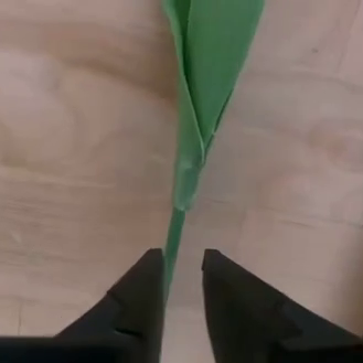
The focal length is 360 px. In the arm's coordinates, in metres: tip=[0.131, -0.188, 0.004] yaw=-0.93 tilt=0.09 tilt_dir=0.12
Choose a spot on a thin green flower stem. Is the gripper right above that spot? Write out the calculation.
Thin green flower stem: at (171, 237)
Spot straight below the gripper: (182, 247)
Offset right in the image ≈ -0.003 m
Offset up in the image ≈ 0.004 m
Image right, in the arm's axes = (cos(yaw), sin(yaw)) = (cos(-0.93), sin(-0.93)) = (0.598, -0.802)
Image up, in the arm's axes = (-sin(yaw), cos(yaw)) = (0.802, 0.598)
Move = offset right × image right + offset up × image up = -0.003 × (0.598, -0.802) + 0.004 × (0.802, 0.598) = (0.001, 0.005) m
Goal = tip + move = (0.131, -0.188) + (0.001, 0.005) = (0.132, -0.183) m
Distance to move = √(0.001² + 0.005²) = 0.005 m
Lined up (within 0.02 m)? 0.005 < 0.02, so yes
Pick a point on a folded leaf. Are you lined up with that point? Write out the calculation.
Folded leaf: at (211, 55)
Spot straight below the gripper: (182, 247)
Offset right in the image ≈ 0.005 m
Offset up in the image ≈ 0.059 m
Image right, in the arm's axes = (cos(yaw), sin(yaw)) = (cos(-0.93), sin(-0.93)) = (0.598, -0.802)
Image up, in the arm's axes = (-sin(yaw), cos(yaw)) = (0.802, 0.598)
Move = offset right × image right + offset up × image up = 0.005 × (0.598, -0.802) + 0.059 × (0.802, 0.598) = (0.050, 0.031) m
Goal = tip + move = (0.131, -0.188) + (0.050, 0.031) = (0.181, -0.157) m
Distance to move = √(0.050² + 0.031²) = 0.059 m
Lined up (within 0.02 m)? 0.059 ≥ 0.02, so no
